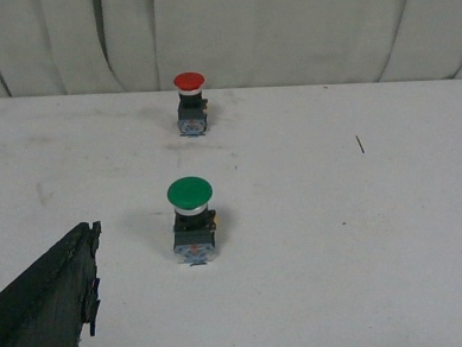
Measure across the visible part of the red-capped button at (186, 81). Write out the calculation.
Actual size ≈ 3.7 cm
Edge pixels: (173, 81), (203, 81)
Apparent size = 203 − 173 = 30 px
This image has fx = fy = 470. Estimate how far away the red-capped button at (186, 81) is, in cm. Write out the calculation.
Depth = focal length × actual size ÷ apparent size = 470 × 3.7 ÷ 30 = 58.0 cm
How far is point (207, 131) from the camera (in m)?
0.618
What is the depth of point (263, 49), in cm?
67.4
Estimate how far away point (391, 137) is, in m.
0.596
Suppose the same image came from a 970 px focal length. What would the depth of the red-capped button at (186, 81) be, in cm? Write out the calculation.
Depth = focal length × actual size ÷ apparent size = 970 × 3.7 ÷ 30 = 119.6 cm
